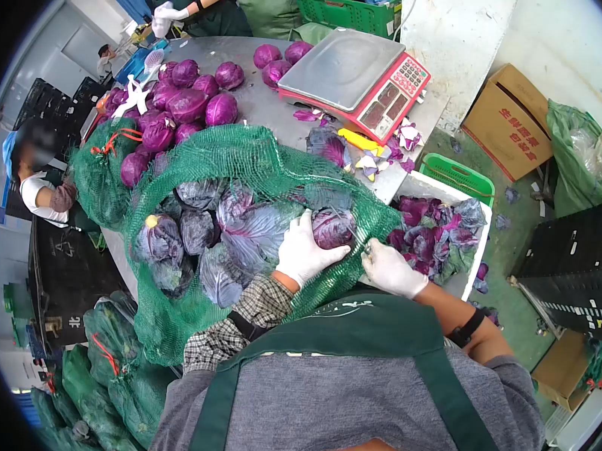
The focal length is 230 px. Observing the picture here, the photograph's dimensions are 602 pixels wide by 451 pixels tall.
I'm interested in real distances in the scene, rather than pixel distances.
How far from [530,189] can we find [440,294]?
5.375 ft

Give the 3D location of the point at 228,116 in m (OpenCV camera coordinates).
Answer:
(-0.214, -0.311, 0.587)

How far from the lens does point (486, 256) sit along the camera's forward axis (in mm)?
1056

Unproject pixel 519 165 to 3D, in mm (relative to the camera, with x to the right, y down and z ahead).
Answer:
(1353, -391, 914)

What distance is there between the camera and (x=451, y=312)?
0.920 ft

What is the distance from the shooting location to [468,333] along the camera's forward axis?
0.26 metres

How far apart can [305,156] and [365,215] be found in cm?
19.4

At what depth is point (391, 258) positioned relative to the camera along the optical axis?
376 millimetres

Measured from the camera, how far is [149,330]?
1.455 feet

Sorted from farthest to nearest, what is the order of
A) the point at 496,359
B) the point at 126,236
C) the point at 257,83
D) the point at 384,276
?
the point at 257,83, the point at 126,236, the point at 384,276, the point at 496,359

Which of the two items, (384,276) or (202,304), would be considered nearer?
(384,276)

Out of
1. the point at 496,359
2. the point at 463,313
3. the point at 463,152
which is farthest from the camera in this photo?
the point at 463,152

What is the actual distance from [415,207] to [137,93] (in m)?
1.32

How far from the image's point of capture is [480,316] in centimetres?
26.8

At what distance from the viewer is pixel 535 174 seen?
43.43 inches

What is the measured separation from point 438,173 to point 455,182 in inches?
4.03

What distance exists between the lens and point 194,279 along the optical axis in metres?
0.55

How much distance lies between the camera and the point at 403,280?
1.153ft

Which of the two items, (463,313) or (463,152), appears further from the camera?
(463,152)

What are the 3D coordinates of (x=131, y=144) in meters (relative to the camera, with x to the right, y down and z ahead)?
(-0.588, -0.276, 0.597)

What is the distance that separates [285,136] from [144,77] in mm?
1347

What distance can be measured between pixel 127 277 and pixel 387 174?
3.221ft

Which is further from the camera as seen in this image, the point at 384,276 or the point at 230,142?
the point at 230,142
